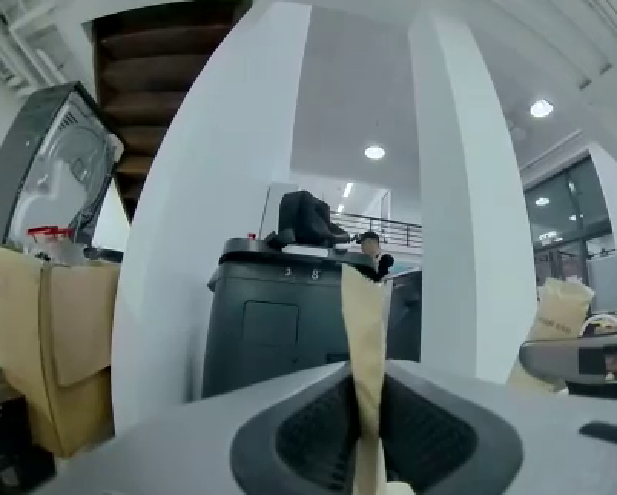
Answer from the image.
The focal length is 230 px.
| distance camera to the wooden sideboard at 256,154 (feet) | No wooden sideboard visible |
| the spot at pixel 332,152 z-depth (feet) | 18.6 |
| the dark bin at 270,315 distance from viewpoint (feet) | 2.1 |
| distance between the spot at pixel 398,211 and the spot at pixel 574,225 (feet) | 15.7 |
